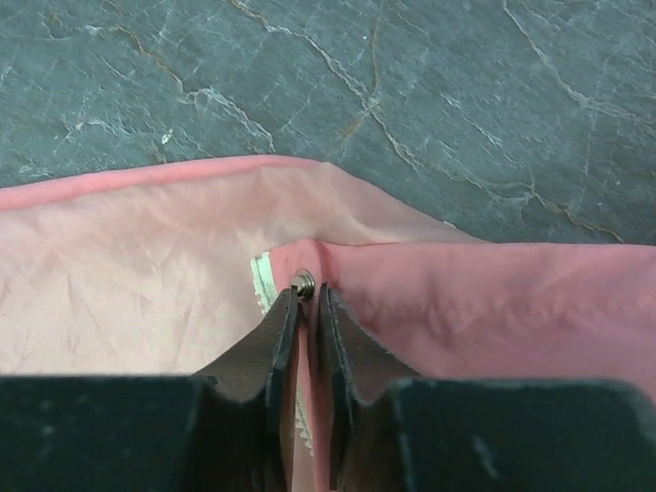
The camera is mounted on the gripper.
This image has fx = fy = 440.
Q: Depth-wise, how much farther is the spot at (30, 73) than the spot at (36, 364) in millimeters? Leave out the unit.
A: 24
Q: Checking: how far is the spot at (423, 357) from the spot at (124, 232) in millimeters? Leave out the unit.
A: 111
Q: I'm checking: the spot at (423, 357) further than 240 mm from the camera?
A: No
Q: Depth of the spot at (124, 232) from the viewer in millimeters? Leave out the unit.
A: 145
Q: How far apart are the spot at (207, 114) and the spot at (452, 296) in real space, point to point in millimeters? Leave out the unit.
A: 112
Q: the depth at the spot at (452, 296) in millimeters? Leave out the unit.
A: 158
